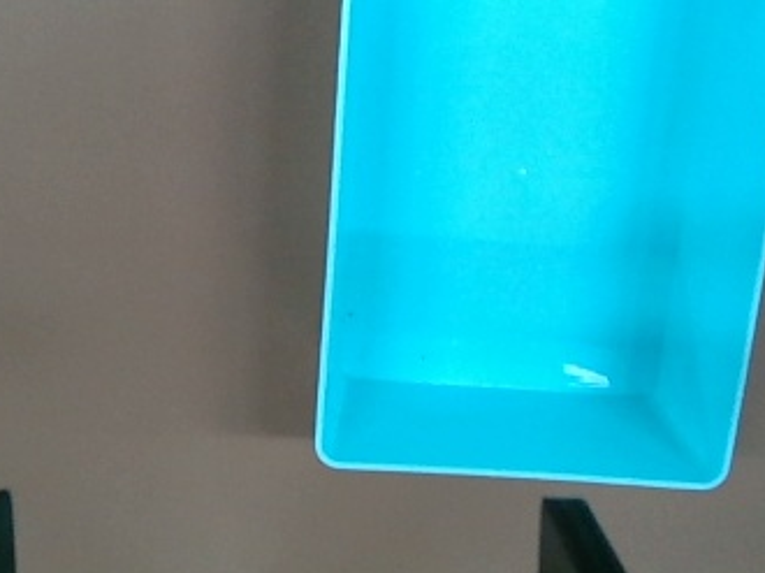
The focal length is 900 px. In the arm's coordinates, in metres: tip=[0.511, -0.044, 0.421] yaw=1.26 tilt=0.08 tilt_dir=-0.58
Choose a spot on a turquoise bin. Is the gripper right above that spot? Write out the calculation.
Turquoise bin: pixel (566, 77)
Where the gripper would land: (331, 174)
Offset right in the image: about 0.146 m
Offset up in the image: about 0.046 m
Image right, in the arm's axes = (cos(yaw), sin(yaw)) = (cos(1.26), sin(1.26)) = (0.306, 0.952)
Image up, in the arm's axes = (-sin(yaw), cos(yaw)) = (-0.952, 0.306)
Move = offset right * image right + offset up * image up = 0.146 * (0.306, 0.952) + 0.046 * (-0.952, 0.306) = (0.001, 0.153) m
Goal = tip + move = (0.511, -0.044) + (0.001, 0.153) = (0.512, 0.109) m
Length of the move = sqrt(0.001^2 + 0.153^2) = 0.153 m
Lined up (within 0.02 m)? 0.153 >= 0.02, so no
